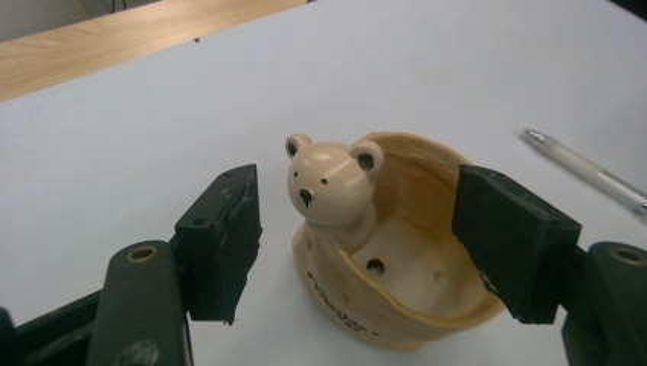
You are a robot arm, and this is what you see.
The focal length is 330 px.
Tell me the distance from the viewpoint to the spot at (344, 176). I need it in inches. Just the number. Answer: 3.7
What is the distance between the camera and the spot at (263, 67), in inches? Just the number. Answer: 10.4
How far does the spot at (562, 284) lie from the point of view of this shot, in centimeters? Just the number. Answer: 7.1
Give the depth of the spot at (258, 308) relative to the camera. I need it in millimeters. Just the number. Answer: 171
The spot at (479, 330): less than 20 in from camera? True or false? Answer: true
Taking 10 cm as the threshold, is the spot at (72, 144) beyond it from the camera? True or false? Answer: true
